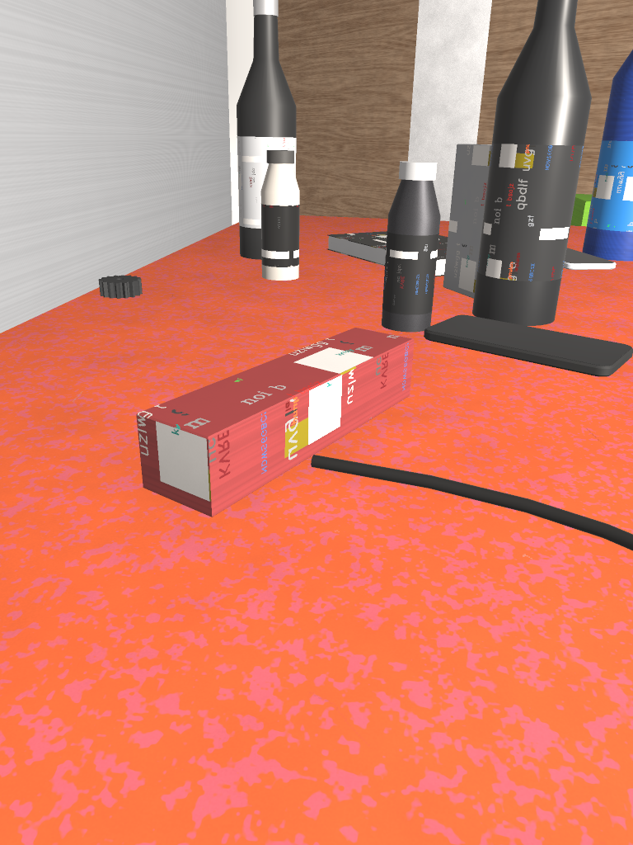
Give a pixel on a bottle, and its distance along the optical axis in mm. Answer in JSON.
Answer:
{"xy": [261, 124], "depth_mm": 814}

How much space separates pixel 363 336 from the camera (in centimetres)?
41.4

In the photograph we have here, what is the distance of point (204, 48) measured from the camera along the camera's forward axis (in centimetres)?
115.4

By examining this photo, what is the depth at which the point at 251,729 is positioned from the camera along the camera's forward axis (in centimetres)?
18.6

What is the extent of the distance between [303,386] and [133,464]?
0.09m

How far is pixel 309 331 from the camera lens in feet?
1.85

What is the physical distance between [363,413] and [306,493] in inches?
3.40

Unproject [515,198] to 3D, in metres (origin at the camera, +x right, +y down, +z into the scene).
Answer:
(0.168, -0.189, 0.558)

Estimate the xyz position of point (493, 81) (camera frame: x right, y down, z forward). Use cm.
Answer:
(100.5, -193.8, 375.9)

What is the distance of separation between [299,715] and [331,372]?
19.4 centimetres

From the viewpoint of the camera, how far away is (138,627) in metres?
0.22

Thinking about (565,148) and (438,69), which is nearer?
(565,148)

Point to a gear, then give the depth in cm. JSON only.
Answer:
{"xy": [120, 286], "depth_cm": 65.7}

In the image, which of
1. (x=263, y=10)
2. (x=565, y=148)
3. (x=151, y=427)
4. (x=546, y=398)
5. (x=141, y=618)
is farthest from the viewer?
(x=263, y=10)

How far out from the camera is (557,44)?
52.1 cm

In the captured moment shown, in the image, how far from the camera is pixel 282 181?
718 mm

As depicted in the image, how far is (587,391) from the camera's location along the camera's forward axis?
44.3 centimetres

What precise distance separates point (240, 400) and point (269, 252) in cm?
47.5

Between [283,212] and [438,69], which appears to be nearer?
[283,212]
